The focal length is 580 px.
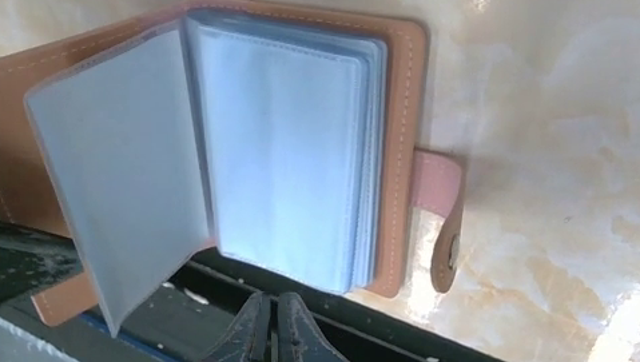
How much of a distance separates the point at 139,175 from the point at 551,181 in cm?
12.5

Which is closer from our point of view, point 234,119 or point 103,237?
point 103,237

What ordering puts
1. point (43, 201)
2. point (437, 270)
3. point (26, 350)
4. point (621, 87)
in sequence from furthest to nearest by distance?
point (26, 350) → point (437, 270) → point (43, 201) → point (621, 87)

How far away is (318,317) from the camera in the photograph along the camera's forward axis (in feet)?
0.853

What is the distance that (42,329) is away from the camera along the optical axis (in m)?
0.378

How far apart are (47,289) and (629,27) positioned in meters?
0.179

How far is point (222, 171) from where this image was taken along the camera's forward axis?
209mm

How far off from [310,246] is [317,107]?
5.6 centimetres

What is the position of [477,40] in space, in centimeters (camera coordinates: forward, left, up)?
(16.3, -4.3, 3.8)

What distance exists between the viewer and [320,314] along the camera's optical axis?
26.0 cm

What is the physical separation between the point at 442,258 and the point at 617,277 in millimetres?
54

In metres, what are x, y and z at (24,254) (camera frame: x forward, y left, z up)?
(0.162, 0.086, -0.021)

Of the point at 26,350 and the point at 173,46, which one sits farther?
the point at 26,350

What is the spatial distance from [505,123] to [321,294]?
0.384ft

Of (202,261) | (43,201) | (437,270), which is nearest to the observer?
(43,201)

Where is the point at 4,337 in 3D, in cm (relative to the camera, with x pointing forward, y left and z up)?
(42.1, 24.1, -11.9)

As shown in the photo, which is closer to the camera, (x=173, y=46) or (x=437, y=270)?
(x=173, y=46)

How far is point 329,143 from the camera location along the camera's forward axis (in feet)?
0.604

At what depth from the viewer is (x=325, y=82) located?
174mm

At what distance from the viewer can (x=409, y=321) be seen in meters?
0.228

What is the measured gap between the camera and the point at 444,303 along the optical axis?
0.216m

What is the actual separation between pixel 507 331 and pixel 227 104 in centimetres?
12.8

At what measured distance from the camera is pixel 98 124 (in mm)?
158
